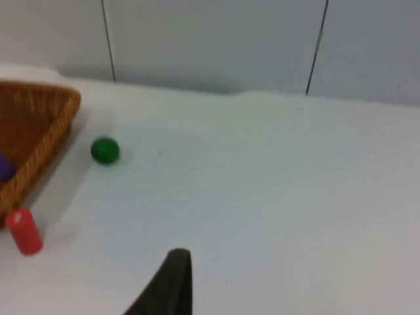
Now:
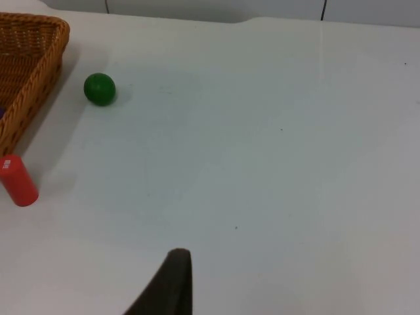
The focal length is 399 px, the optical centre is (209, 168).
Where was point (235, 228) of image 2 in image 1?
[225, 280]
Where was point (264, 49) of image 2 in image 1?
[255, 117]
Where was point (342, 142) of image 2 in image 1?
[324, 202]
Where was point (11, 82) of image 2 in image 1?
[24, 142]
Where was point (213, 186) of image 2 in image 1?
[206, 240]
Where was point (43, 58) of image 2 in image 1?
[55, 122]
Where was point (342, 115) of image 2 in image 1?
[324, 178]
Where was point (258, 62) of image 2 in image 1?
[249, 128]
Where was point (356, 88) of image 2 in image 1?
[337, 153]
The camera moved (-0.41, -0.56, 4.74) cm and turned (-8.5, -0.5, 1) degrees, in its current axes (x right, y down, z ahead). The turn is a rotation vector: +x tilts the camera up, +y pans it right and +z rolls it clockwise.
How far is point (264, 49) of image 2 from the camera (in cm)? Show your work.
Match in image 1: (255, 117)
Lens distortion: small
With the camera's turn undone = (255, 117) rotated by (8.5, 0.5, -1) degrees = (259, 54)
Disparity in x = 259 - 264 = -5 px, too small to triangulate
Depth by eye: about 66.9 cm
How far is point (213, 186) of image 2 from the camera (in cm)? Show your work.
Match in image 1: (206, 240)
Lens distortion: small
With the camera's turn undone = (206, 240) rotated by (8.5, 0.5, -1) degrees = (210, 180)
Disparity in y = 180 - 186 = -6 px, too small to triangulate
Depth by eye: about 48.5 cm
